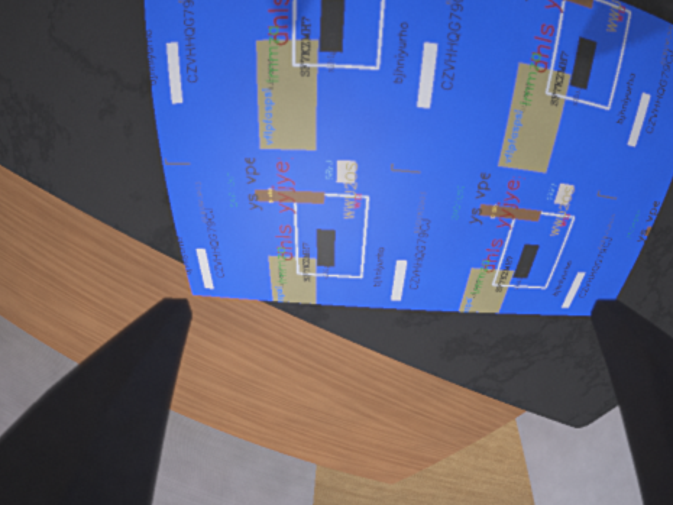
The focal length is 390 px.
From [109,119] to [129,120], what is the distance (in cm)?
1.2

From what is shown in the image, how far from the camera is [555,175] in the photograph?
0.484 ft

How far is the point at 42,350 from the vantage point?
440 millimetres

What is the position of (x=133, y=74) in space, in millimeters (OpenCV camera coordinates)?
(-91, -80, 148)

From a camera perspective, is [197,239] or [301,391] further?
[301,391]

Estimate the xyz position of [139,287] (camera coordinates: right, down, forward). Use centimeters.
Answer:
(-12.3, 2.0, 22.4)

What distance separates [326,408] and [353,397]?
1.09 inches

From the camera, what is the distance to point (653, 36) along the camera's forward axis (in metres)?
0.105

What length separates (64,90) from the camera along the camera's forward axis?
0.151 metres

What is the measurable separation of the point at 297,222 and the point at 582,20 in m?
0.145

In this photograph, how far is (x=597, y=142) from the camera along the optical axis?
0.447ft

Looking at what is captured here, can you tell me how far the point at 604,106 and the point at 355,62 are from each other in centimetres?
10.2

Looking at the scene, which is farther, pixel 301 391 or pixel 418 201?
pixel 301 391

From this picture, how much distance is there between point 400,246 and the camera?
17.5 centimetres

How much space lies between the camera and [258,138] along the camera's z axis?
15.0 centimetres

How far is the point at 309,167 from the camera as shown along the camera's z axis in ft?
0.511
